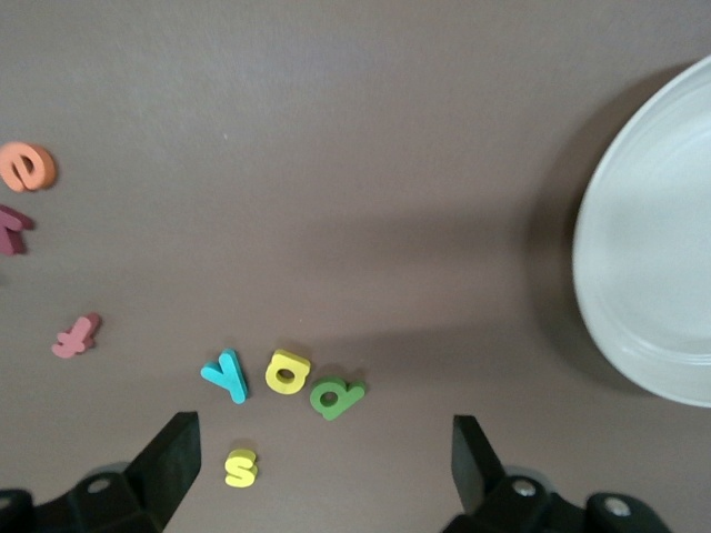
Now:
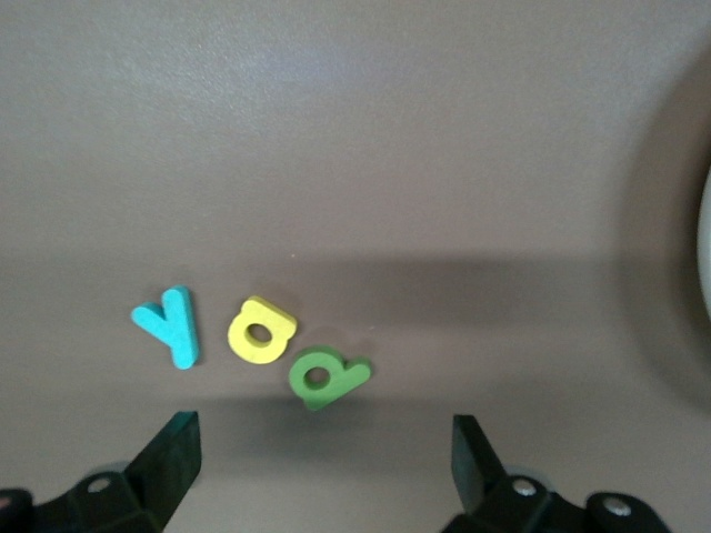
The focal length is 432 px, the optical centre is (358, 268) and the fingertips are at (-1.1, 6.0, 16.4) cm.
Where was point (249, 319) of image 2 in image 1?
[277, 366]
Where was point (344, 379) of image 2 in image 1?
[347, 397]
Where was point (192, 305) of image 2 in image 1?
[239, 361]
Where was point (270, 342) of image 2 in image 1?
[294, 379]
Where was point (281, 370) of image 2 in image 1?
[304, 396]
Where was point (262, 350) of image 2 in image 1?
[289, 385]
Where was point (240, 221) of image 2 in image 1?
[262, 302]
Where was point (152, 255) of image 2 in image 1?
[207, 332]
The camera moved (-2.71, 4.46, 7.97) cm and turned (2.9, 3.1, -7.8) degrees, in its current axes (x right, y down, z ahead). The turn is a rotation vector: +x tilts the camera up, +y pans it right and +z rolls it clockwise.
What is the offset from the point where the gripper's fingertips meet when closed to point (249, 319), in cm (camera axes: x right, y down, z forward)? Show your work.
Match in image 1: (277, 366)
Lens distortion: small
Corrected for the turn = (277, 366) rotated by (-2.9, -3.1, 7.8) degrees = (237, 377)
Parallax in y = 377 − 319 = 58 px
Pixels from centre = 377 − 268 = 109 px
Depth = (focal length × move down − pixels from centre × move ahead) / parallax = (432 × 4.46 − 109 × 7.97) / 58 = (1926.72 − 868.73) / 58 = 1057.99 / 58 = 18.2 cm
Right of the camera = (x − centre x) × depth / focal length = (249 − 358) × 18.2 / 432 = -4.6 cm
Down from the camera = (y − centre y) × depth / focal length = (319 − 268) × 18.2 / 432 = 2.1 cm
From the fingertips = (right, down, depth) − fingertips = (-4.6, 2.1, 18.2) − (-1.1, 6.0, 16.4) = (-3.5, -3.9, 1.8) cm
Would closing now pinch that exact spot? no
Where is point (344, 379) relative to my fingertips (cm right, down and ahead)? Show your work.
Match in image 1: (347, 397)
Lens distortion: small
Corrected for the turn = (347, 397) rotated by (-2.9, -3.1, 7.8) degrees = (304, 417)
Parallax in x = 304 − 344 = -40 px
Pixels from centre = 304 − 358 = -54 px
Depth = (focal length × move right − pixels from centre × move ahead) / parallax = (432 × (-2.71) − (-54) × 7.97) / (-40) = (-1170.72 − (-430.38)) / (-40) = -740.34 / (-40) = 18.5 cm
Right of the camera = (x − centre x) × depth / focal length = (344 − 358) × 18.5 / 432 = -0.6 cm
Down from the camera = (y − centre y) × depth / focal length = (379 − 268) × 18.5 / 432 = 4.8 cm
From the fingertips = (right, down, depth) − fingertips = (-0.6, 4.8, 18.5) − (-1.1, 6.0, 16.4) = (0.5, -1.2, 2.1) cm
Would closing now pinch that exact spot? no
